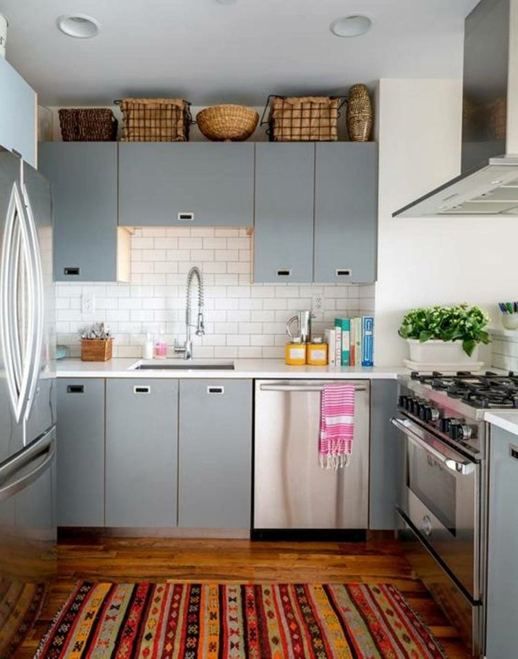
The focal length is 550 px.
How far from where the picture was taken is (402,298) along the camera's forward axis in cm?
334

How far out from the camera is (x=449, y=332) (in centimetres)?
304

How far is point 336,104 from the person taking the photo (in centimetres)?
327

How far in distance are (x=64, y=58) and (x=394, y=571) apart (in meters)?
3.18

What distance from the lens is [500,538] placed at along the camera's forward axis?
1.90 metres

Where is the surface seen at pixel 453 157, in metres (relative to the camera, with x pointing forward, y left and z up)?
(3.29, -1.17, 1.03)

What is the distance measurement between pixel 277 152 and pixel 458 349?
1.57 meters

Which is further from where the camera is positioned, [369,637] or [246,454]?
[246,454]

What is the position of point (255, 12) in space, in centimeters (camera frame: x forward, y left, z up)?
(248, 1, 144)

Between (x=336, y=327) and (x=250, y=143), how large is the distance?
124 cm

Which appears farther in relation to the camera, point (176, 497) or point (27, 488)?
point (176, 497)

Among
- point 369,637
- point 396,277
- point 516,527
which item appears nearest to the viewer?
point 516,527

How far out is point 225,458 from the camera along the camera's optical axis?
10.0ft

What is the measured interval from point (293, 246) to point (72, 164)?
1.41 m

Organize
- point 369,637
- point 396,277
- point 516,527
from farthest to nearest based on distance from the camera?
point 396,277 → point 369,637 → point 516,527

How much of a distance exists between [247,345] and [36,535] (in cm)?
187

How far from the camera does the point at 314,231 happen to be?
331 cm

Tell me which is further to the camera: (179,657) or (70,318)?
(70,318)

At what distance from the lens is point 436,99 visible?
3293mm

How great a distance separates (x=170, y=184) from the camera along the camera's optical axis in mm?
3287

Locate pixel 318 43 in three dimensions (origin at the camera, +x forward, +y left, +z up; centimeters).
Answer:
(279, -30, 145)

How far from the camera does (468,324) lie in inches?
118

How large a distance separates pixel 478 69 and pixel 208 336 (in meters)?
2.20
